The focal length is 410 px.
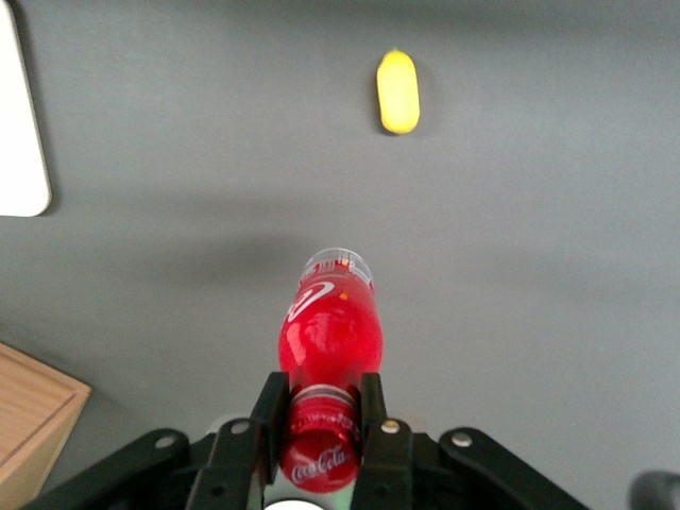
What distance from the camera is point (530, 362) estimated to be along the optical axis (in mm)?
609

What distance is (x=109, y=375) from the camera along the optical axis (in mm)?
628

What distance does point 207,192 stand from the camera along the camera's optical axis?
528 mm

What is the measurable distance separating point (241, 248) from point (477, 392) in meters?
0.416

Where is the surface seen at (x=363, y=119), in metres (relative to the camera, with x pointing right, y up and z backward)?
(0.023, 0.164, -0.494)

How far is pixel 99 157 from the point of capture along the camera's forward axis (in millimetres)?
515

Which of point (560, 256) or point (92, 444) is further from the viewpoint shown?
point (92, 444)

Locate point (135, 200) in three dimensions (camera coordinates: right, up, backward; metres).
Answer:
(-0.274, 0.072, -0.533)

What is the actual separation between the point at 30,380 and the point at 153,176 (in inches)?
14.03

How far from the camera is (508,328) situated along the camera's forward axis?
58.9cm

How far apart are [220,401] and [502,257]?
474 millimetres

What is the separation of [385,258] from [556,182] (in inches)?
9.37

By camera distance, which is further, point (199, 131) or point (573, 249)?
point (573, 249)

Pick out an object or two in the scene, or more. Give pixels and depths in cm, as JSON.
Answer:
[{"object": "coke bottle", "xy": [327, 330], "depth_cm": 17.2}]

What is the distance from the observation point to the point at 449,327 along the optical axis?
59.0 centimetres

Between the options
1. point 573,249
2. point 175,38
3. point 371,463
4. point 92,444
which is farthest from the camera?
point 92,444

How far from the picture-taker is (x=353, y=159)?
20.12 inches

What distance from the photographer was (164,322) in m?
0.595
